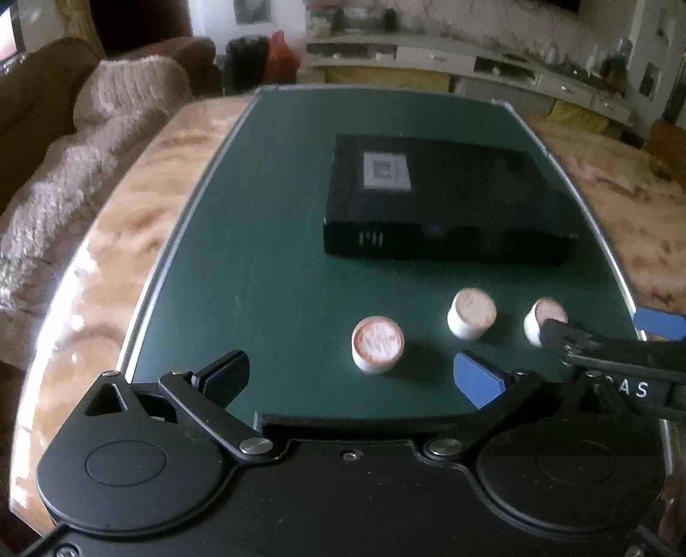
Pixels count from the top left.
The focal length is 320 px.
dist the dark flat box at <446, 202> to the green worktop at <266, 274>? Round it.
19 cm

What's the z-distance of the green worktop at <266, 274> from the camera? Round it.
30 cm

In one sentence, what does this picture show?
It shows a gripper's view of a green-topped table holding a black box and three small white round pieces in a living room.

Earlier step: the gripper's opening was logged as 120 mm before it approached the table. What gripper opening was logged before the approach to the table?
The logged gripper opening was 120 mm.

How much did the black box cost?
Can't tell from the photo.

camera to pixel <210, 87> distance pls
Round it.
113 cm

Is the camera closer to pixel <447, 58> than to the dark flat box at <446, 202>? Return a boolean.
false

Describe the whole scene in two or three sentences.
A dark green board lies on a glossy brown patterned table, with a black box and three small white round pieces on it. Black gripper jaws with blue pads reach in from the bottom, and part of another similar gripper shows at the right. Behind the table are a sofa with a fuzzy cover on the left and a long light-coloured cabinet along the wall.

